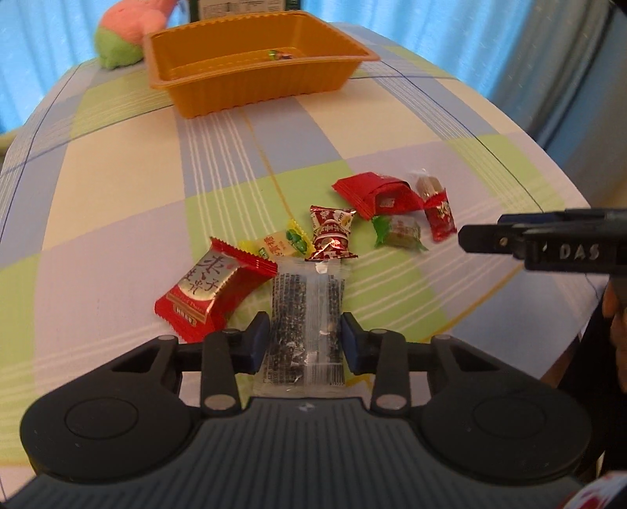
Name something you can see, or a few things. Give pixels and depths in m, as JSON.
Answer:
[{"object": "gold label", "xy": [211, 292], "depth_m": 0.145}, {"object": "large red packet", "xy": [376, 194], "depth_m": 0.208}, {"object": "red foil candy", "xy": [330, 233], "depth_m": 0.195}, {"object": "yellow candy", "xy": [276, 244], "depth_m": 0.188}, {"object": "orange tray", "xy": [234, 90], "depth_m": 0.266}]

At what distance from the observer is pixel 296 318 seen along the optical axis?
147 mm

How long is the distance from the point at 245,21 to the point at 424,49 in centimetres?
71.4

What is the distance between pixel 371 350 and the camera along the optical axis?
0.314 ft

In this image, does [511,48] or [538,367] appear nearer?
[538,367]

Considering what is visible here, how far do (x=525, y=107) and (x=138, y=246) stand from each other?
4.567ft

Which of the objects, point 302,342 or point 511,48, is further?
point 511,48

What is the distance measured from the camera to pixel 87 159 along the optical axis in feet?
0.79

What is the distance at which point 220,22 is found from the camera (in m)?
0.33

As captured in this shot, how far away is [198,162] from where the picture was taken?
24.4 centimetres

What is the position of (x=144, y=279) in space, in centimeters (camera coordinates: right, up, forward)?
(-11.0, -2.2, 17.7)

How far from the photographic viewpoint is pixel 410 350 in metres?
0.09

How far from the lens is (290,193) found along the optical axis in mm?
232

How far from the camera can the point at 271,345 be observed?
139 mm

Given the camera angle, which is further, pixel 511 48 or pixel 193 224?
pixel 511 48

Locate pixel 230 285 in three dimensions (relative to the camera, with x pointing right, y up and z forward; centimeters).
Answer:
(-4.1, -2.0, 15.3)

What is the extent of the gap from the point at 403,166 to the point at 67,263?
0.31 m

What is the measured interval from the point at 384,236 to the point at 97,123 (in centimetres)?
36.3
